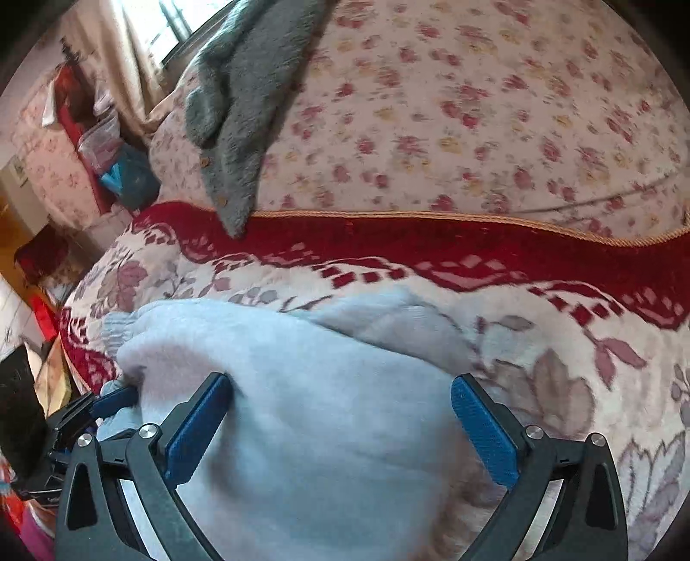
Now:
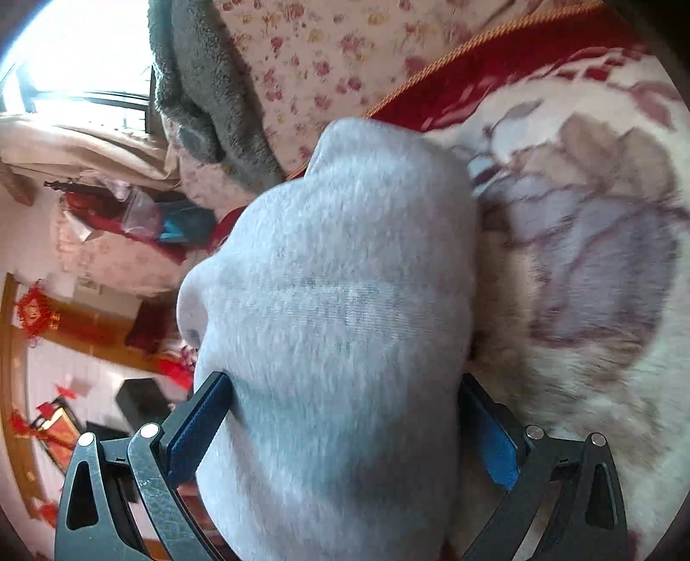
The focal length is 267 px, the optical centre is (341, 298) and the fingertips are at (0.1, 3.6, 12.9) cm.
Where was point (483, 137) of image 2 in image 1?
[474, 326]
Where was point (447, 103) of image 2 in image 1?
[450, 258]
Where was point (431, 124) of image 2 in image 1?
[428, 271]
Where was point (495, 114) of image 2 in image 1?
[493, 311]
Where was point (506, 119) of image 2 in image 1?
[499, 325]
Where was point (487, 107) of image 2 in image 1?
[489, 299]
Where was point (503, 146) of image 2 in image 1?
[489, 350]
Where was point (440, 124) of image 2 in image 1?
[437, 278]
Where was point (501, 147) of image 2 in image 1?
[488, 351]
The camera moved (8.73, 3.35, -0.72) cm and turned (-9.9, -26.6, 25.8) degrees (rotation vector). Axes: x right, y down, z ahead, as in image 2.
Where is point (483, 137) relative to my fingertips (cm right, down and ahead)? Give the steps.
Same point in image 1: (474, 326)
Lens distortion: noticeable, but triangulation still works here
With the camera's turn undone = (474, 326) rotated by (9.9, 26.6, -25.8) degrees = (683, 153)
Disparity in x = 683 - 483 = 200 px
Pixels from centre = 683 - 341 = 342 px
Depth = (focal length * move right - pixels from centre * move ahead) / disparity = (267 * 8.73 - 342 * (-0.72)) / 200 = (2330.91 - (-246.24)) / 200 = 2577.15 / 200 = 12.9 cm
Right of the camera ~ 9.0 cm
Down from the camera ~ -10.2 cm
Offset = (right, down, depth) - fingertips = (9.0, -10.2, 12.9) - (0.1, 3.6, 12.9) = (8.9, -13.8, 0.0) cm
Between the fingers? no
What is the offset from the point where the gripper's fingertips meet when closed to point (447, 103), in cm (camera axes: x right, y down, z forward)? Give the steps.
Same point in image 1: (450, 258)
Lens distortion: too large to triangulate
Depth ~ 20.1 cm
Right of the camera ~ 10.8 cm
Down from the camera ~ -19.7 cm
Offset = (right, down, depth) - fingertips = (10.8, -19.7, 20.1) - (0.1, 3.6, 12.9) = (10.7, -23.3, 7.2) cm
Between the fingers? no
